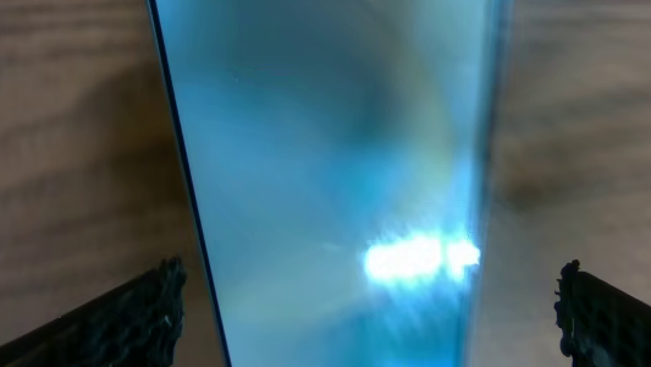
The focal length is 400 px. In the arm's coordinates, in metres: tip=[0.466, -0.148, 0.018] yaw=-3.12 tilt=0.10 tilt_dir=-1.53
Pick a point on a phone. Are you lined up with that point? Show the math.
Phone: pixel (331, 25)
Spot straight below the gripper: (371, 248)
Gap right in the image ≈ -0.010 m
Gap up in the image ≈ 0.059 m
Image right, in the arm's axes = (cos(yaw), sin(yaw)) = (cos(-3.12), sin(-3.12)) = (-1.000, -0.022)
Image up, in the arm's axes = (-sin(yaw), cos(yaw)) = (0.022, -1.000)
Move = gap right · image right + gap up · image up = -0.010 · (-1.000, -0.022) + 0.059 · (0.022, -1.000) = (0.011, -0.059) m
New position = tip + move = (0.466, -0.148) + (0.011, -0.059) = (0.477, -0.207) m
Distance to move = √(0.011² + (-0.059)²) = 0.060 m
Lined up (within 0.02 m)? 0.060 ≥ 0.02, so no
